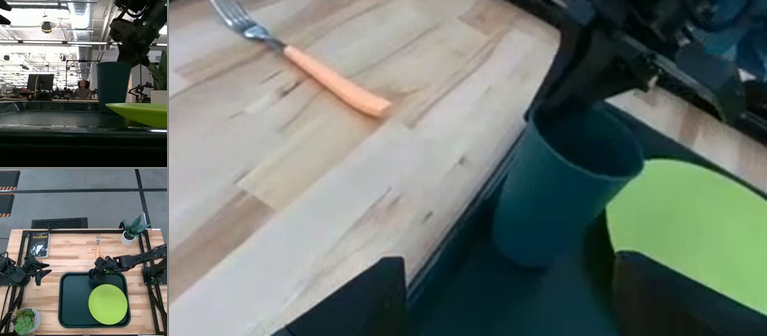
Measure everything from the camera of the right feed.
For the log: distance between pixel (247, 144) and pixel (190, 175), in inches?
2.0 in.
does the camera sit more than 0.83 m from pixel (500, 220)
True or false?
False.
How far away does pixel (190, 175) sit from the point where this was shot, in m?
0.389 m.
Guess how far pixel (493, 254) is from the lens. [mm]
423 mm.
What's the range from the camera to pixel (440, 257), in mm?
381 mm.
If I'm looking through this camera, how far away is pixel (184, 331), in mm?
313 mm.
